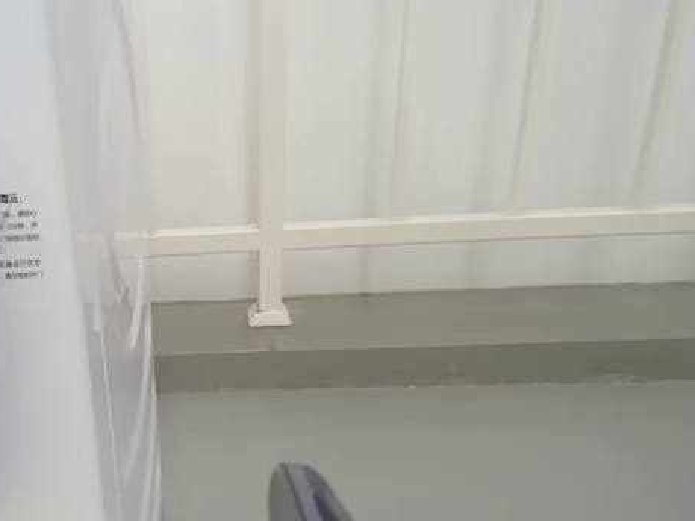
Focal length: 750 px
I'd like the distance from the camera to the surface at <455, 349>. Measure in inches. 51.6 in
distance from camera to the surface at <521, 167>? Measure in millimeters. 1402 mm
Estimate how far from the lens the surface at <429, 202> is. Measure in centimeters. 144.9 cm
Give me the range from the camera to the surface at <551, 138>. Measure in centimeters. 142.2 cm
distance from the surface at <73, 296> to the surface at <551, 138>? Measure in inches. 44.8 in
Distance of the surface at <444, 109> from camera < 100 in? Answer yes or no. yes
